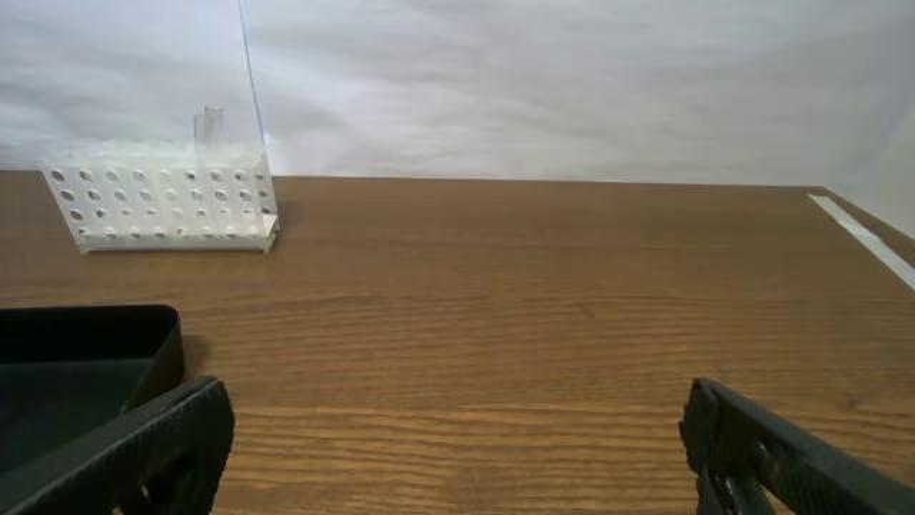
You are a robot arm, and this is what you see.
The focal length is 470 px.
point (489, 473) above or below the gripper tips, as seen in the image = below
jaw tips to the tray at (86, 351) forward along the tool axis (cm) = 18.1
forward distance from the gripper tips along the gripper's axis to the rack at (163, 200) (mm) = 331
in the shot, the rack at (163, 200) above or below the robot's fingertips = above
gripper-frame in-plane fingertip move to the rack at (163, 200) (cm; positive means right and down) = -27.8, 8.2
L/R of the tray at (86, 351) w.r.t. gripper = left
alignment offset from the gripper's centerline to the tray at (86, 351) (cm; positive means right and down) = -26.5, 13.8
